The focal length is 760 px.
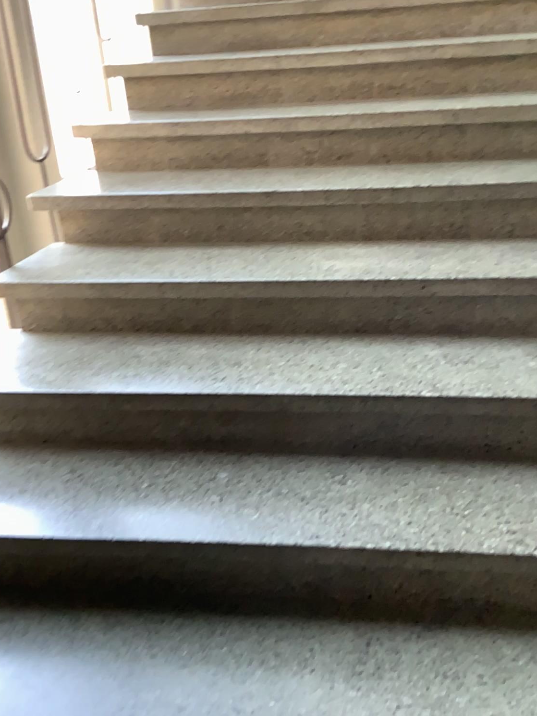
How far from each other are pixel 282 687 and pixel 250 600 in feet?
0.71

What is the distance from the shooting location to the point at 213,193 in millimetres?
2092

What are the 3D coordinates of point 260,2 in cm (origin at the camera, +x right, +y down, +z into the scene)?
(-3, -128, 270)

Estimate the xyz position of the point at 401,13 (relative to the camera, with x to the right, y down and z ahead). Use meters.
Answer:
(0.45, -1.16, 2.50)

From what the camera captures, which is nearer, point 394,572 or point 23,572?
point 394,572

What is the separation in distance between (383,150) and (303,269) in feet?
1.58

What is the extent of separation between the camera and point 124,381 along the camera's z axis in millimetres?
1696

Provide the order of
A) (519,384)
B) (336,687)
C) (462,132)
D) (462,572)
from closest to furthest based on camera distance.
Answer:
(336,687), (462,572), (519,384), (462,132)

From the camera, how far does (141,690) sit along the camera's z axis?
1.26 meters

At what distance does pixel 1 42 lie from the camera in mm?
2391

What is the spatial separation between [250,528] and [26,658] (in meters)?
0.44

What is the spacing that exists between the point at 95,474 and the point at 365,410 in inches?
22.4

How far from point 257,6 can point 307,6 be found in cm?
19

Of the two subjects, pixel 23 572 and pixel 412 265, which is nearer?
pixel 23 572

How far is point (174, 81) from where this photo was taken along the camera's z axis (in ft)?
8.01

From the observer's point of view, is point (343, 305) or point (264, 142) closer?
point (343, 305)

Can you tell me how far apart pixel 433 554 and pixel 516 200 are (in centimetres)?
96

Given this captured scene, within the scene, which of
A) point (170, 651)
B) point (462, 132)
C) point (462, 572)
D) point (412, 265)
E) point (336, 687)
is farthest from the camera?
point (462, 132)

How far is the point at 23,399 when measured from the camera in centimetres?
169

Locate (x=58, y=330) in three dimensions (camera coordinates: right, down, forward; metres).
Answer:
(-0.51, -0.07, 1.89)

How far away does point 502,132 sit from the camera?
2065mm

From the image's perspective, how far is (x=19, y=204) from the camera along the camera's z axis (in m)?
2.32

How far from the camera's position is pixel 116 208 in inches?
83.2
